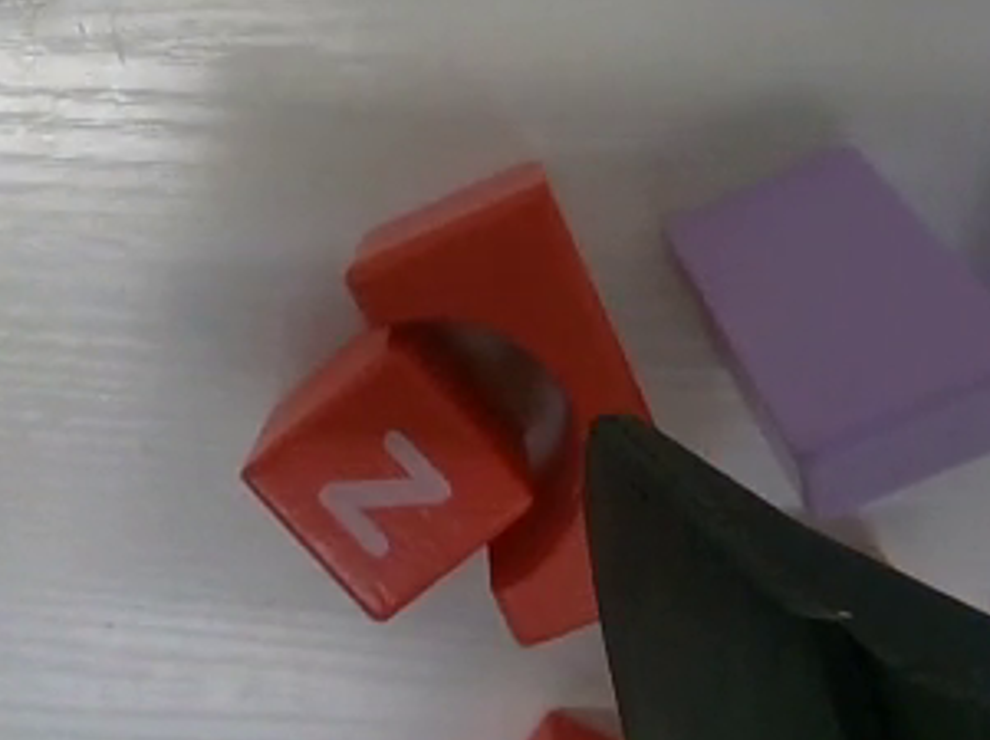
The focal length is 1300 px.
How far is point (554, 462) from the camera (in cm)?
18.0
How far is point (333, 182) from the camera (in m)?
0.198
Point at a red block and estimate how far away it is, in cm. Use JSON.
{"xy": [485, 258], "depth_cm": 17.0}
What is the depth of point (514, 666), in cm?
21.1
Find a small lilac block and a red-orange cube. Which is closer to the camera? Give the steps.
Small lilac block: pixel (886, 373), depth ≈ 15.2 cm
Red-orange cube: pixel (389, 465), depth ≈ 17.6 cm
Comparison: 15.2 < 17.6
Answer: small lilac block
